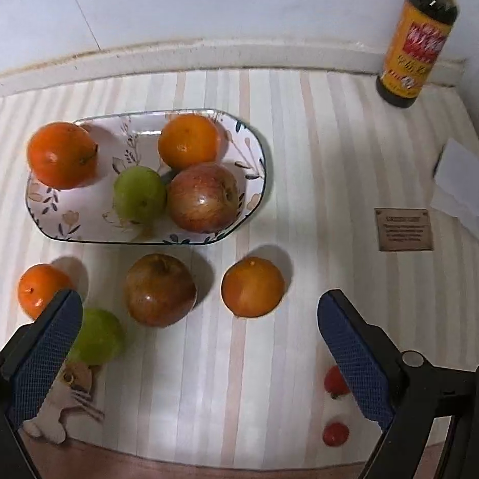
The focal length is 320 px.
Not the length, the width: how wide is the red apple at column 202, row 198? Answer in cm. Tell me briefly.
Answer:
Roughly 6.1cm.
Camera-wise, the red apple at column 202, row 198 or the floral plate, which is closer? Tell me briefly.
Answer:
Should be the red apple.
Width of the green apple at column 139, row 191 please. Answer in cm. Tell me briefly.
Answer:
Approximately 5.1cm.
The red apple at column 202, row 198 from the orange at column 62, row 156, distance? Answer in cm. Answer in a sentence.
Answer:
I get 14.9cm.
